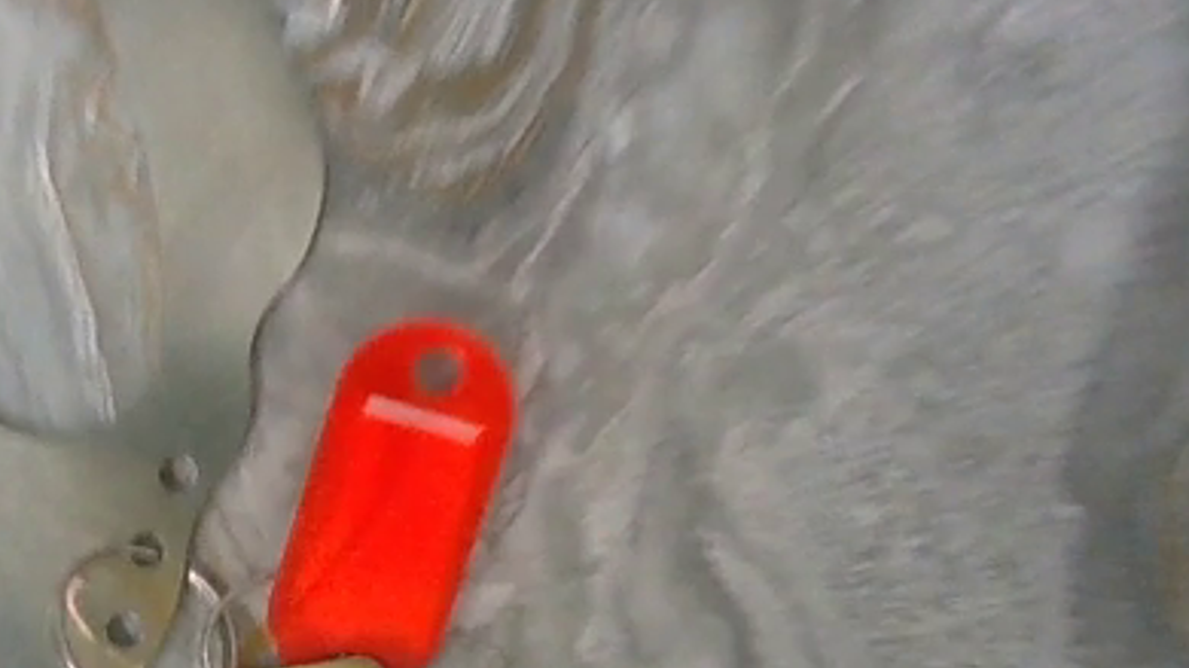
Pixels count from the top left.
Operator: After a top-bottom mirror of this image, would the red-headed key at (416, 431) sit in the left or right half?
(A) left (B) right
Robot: A
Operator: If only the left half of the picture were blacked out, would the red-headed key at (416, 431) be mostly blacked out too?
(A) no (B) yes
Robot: B
